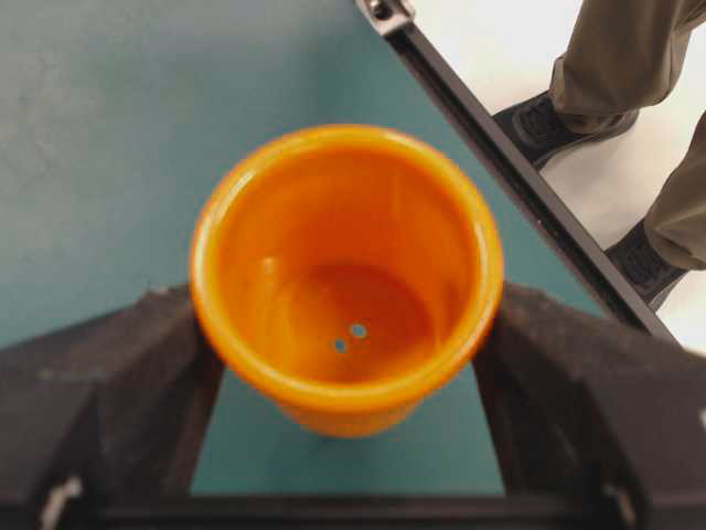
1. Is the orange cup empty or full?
Empty
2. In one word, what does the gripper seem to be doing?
Grasping
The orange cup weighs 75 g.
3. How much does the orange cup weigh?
75 g
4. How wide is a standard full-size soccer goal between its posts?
7.32 metres (8 yards)
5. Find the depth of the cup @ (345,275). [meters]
Roughly 0.168 m
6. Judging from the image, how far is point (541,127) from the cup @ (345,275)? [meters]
Roughly 0.956 m
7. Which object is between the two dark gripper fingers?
The orange cup
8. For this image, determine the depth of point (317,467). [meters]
Roughly 0.200 m
